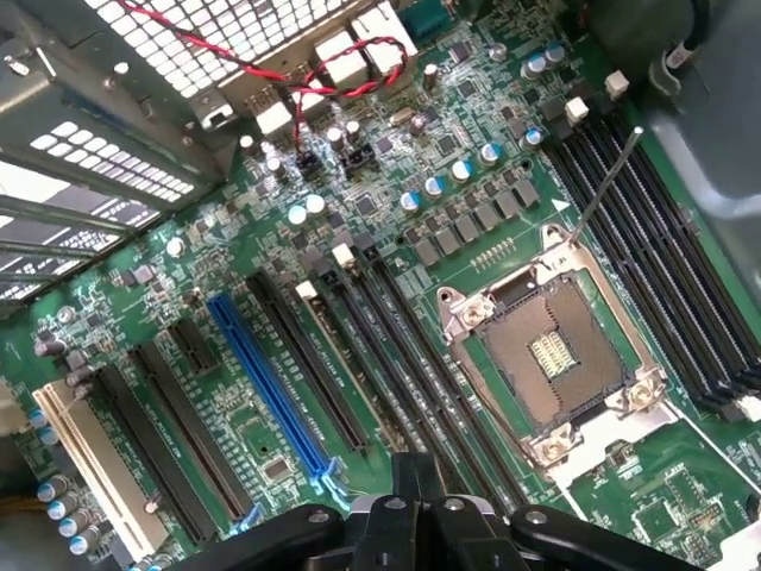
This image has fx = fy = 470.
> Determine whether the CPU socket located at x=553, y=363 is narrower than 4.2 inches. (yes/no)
yes
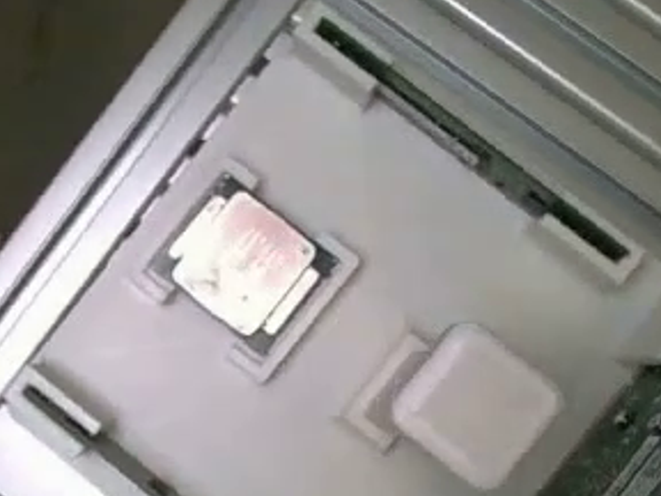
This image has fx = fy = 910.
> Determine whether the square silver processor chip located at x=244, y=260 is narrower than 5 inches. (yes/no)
yes
